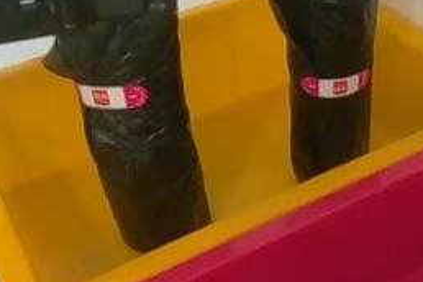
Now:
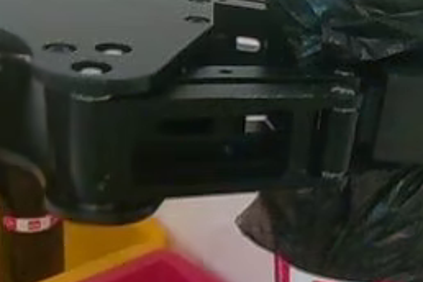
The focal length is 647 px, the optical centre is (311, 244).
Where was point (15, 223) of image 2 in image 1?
[315, 86]
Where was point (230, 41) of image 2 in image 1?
moved
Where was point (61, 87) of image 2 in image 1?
on the gripper
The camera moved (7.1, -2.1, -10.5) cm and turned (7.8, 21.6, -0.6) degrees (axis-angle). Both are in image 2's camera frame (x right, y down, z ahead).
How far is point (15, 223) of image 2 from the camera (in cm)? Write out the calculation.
Same point in image 1: (315, 86)
Lens distortion: small
With the camera's turn undone = (315, 86) rotated by (-7.8, -21.6, 0.6) degrees = (64, 169)
Parallax in y = 169 − 223 = -54 px
Pixels from centre = 169 − 244 = -75 px
Depth = (focal length × move down − pixels from centre × move ahead) / parallax = (647 × (-2.1) − (-75) × (-10.5)) / (-54) = (-1358.7 − 787.5) / (-54) = -2146.2 / (-54) = 39.7 cm
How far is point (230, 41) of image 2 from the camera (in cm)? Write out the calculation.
Same point in image 1: it moved, so can't triangulate
Depth ≈ 16.0 cm
